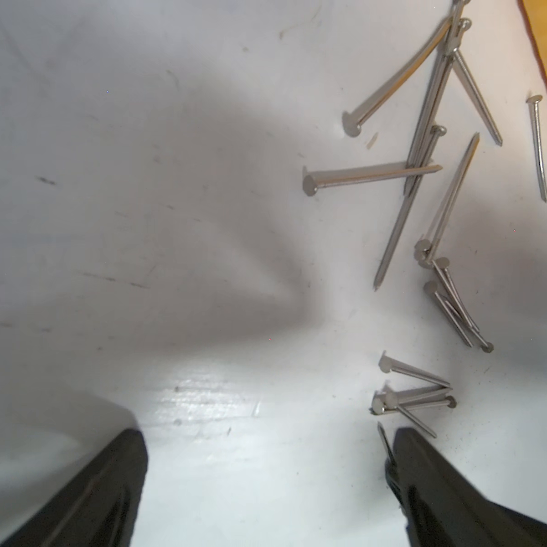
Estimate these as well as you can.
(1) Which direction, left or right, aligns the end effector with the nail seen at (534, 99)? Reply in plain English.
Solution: With the gripper as reference, the nail seen at (534, 99) sits to the right.
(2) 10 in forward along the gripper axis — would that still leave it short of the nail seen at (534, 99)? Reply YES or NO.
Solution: NO
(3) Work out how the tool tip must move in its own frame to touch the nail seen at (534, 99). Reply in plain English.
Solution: Using the gripper's own axes, the move from the fingertips to the nail seen at (534, 99) is 6.1 in right, 3.5 in up and 5.4 in forward.
